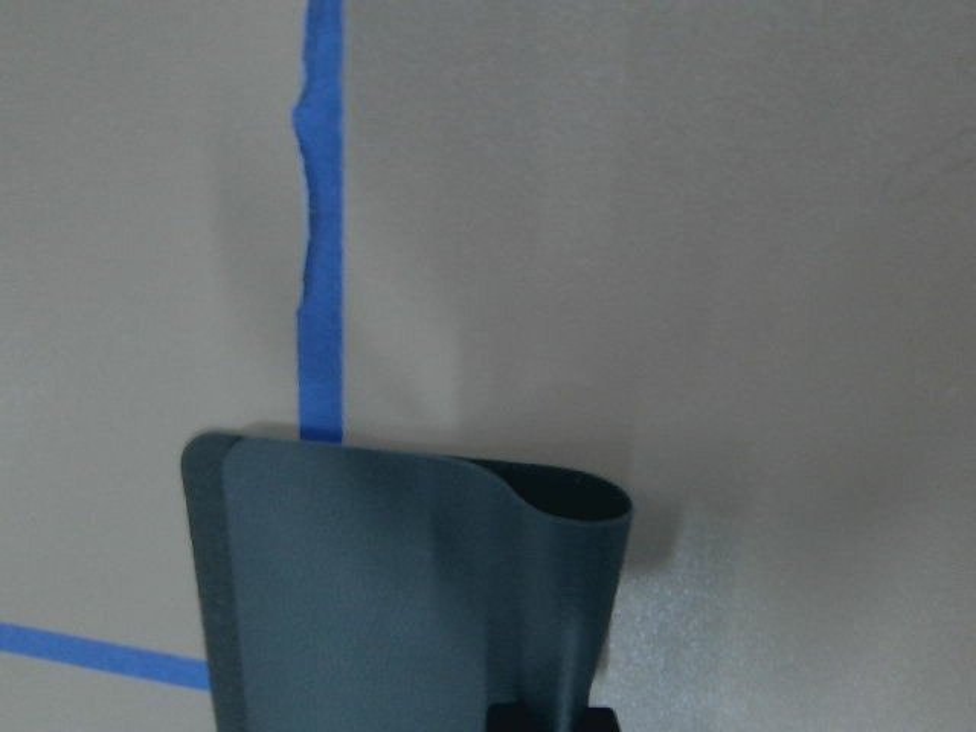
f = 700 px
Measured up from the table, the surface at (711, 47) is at 0 centimeters.
